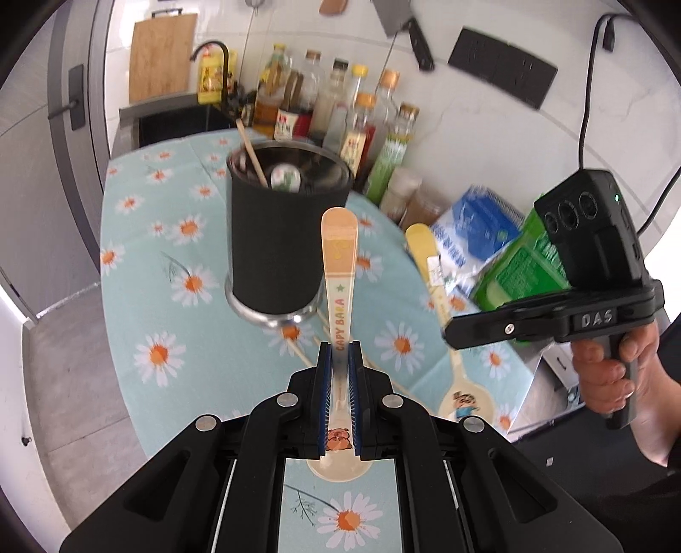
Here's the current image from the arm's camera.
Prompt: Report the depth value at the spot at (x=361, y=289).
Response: 0.350 meters

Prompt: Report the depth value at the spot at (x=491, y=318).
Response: 0.140 meters

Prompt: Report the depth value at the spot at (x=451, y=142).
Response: 0.380 meters

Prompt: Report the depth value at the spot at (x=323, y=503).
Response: 0.176 meters

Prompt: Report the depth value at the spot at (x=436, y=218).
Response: 0.397 meters

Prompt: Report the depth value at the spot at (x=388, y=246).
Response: 0.425 meters

